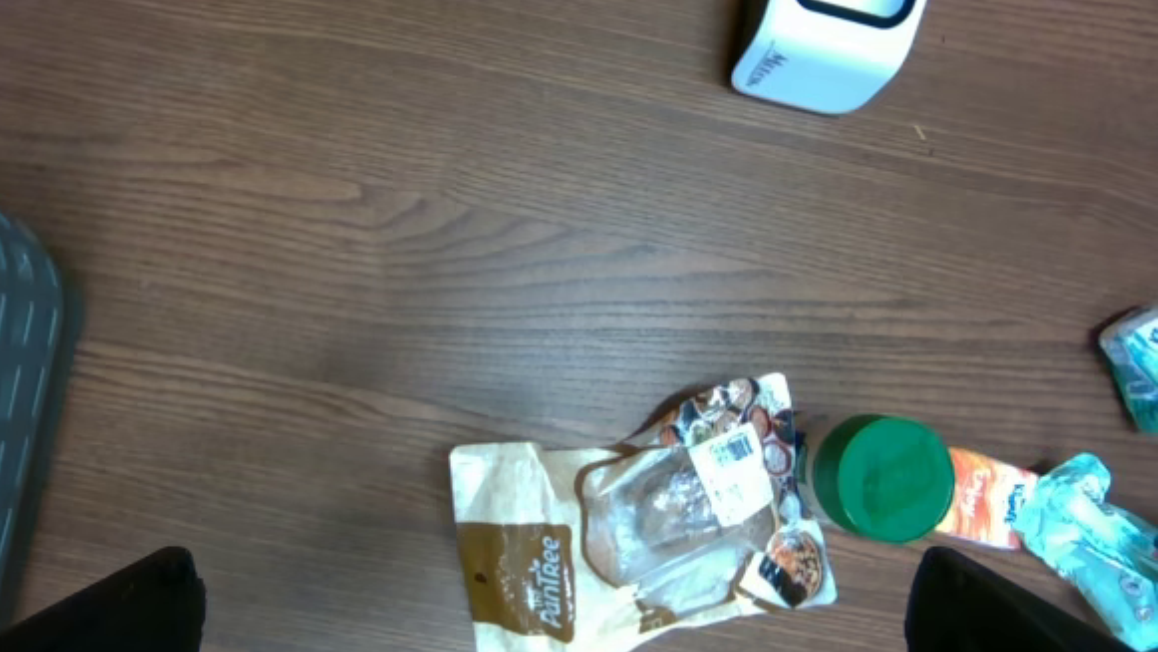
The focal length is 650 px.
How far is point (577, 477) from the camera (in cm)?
38.7
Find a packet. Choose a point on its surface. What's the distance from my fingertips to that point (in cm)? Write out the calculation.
Where the fingertips would meet: at (516, 588), depth ≈ 9.5 cm
Packet: at (636, 539), depth ≈ 38.1 cm
Forward = object depth − fingertip depth = 38.1 − 9.5 = 28.6 cm
Right of the fingertips ≈ 6.8 cm
Down from the fingertips ≈ 7.2 cm
Straight-line distance = √(forward² + right² + down²) = √(28.6² + 6.8² + 7.2²) = 30.3 cm
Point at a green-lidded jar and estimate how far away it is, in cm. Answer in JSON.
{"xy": [875, 469], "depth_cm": 33.3}
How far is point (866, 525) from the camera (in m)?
0.331
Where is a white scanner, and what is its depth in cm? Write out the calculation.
Position in the image: (828, 46)
Edge pixels: (742, 55), (905, 55)
Apparent size = 905 − 742 = 163 px
Physical size ≈ 9.2 cm
Depth = focal length × physical size / apparent size = 650 × 9.2 / 163 = 36.7 cm
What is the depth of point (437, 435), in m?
0.395
